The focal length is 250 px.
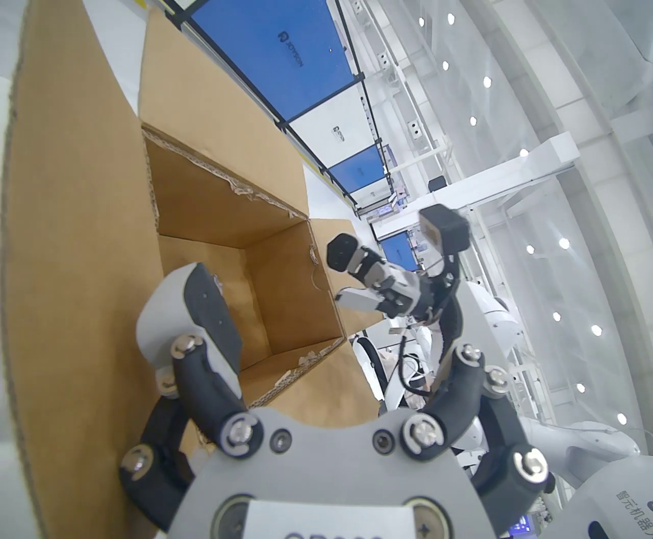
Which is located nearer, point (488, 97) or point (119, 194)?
point (119, 194)

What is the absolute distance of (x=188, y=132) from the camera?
0.216 m

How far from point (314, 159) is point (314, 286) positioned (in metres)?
3.727

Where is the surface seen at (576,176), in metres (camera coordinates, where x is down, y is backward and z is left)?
(-1.612, -3.906, -4.195)

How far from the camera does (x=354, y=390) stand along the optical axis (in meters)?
0.343

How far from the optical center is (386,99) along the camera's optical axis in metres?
5.560

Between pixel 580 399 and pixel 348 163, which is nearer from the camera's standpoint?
pixel 348 163

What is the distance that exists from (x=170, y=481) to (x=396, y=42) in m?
8.142

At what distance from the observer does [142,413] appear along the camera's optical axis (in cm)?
10.3

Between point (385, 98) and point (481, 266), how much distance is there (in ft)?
15.340

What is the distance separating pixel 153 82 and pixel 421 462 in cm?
29.0

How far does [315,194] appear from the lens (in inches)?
137.61

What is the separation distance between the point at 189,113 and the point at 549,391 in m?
7.917

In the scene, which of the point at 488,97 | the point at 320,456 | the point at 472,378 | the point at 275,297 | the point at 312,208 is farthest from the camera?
the point at 488,97

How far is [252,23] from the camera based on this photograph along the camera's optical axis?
1.786m

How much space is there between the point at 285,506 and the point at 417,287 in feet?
0.922

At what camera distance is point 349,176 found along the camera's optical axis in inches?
173.67

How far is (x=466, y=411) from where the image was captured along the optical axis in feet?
0.213

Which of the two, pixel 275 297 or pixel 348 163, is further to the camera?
pixel 348 163

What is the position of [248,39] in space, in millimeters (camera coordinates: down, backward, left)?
(-1891, -1889, 701)

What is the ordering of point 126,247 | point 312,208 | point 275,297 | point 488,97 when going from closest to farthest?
point 126,247 < point 275,297 < point 312,208 < point 488,97

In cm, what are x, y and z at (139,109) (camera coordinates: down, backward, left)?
(-12.2, -17.5, 14.8)

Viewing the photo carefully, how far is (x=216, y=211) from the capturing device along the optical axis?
322mm
